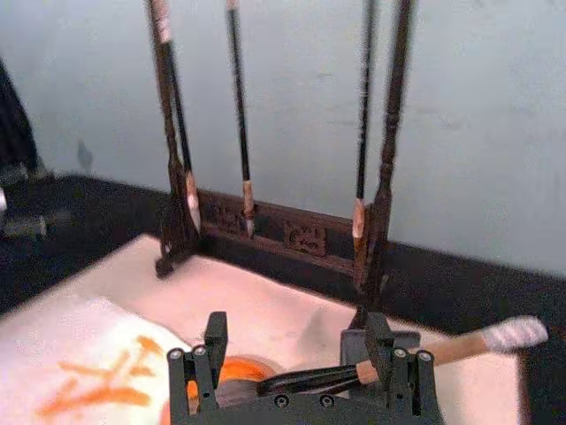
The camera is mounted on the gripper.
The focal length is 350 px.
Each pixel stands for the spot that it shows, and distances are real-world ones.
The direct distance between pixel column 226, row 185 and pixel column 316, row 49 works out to 11.0 inches.
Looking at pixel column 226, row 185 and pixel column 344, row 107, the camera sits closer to pixel column 344, row 107.
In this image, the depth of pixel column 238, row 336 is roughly 13.8 inches.
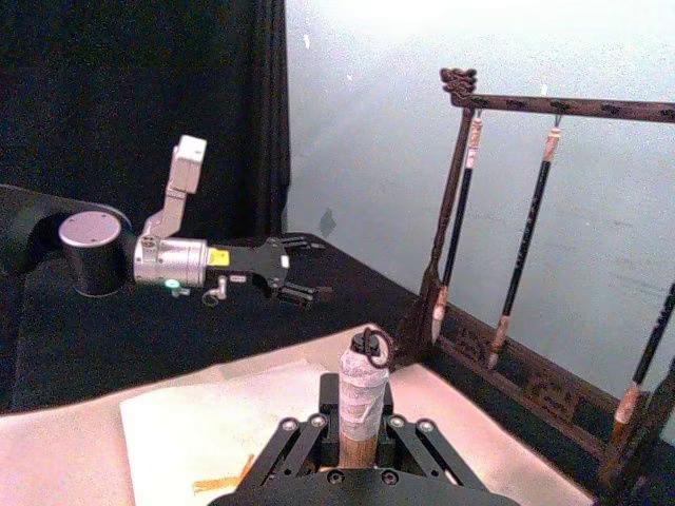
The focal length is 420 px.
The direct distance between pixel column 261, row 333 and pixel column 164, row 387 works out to 6.4 inches.
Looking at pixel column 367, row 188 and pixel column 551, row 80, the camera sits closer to pixel column 551, row 80.
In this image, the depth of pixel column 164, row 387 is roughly 18.9 inches.
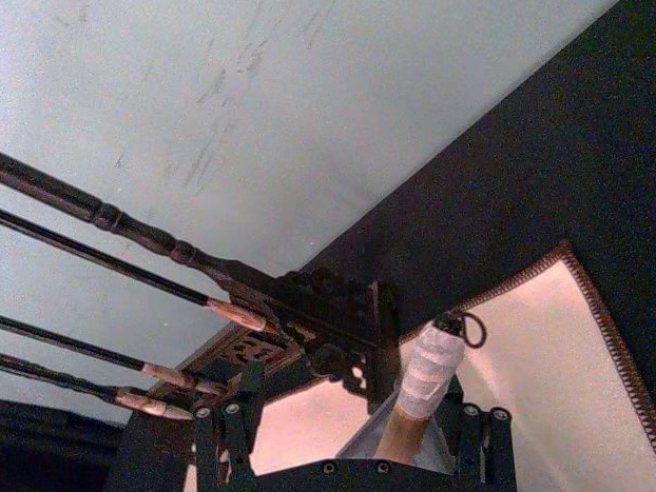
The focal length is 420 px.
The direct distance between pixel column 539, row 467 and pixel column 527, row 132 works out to 8.2 inches.
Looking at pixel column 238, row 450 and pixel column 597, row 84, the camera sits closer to pixel column 238, row 450.
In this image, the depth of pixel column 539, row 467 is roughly 7.4 inches.
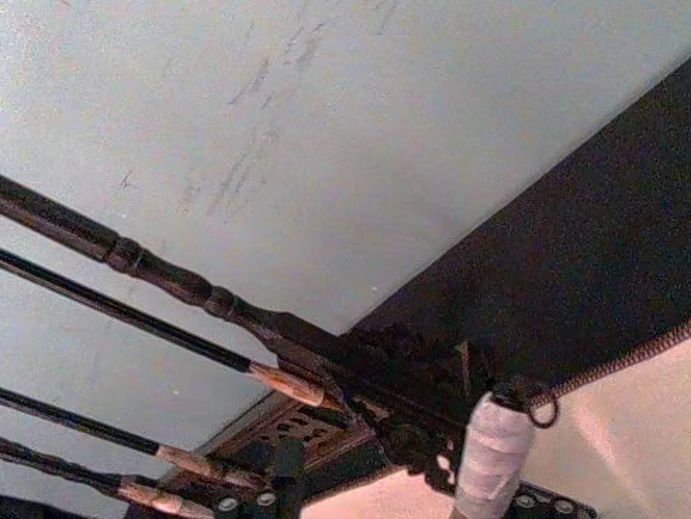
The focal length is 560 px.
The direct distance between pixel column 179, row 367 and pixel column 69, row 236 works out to 16.2 inches.
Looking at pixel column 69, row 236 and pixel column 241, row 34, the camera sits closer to pixel column 69, row 236.
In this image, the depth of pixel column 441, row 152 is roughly 14.3 inches.
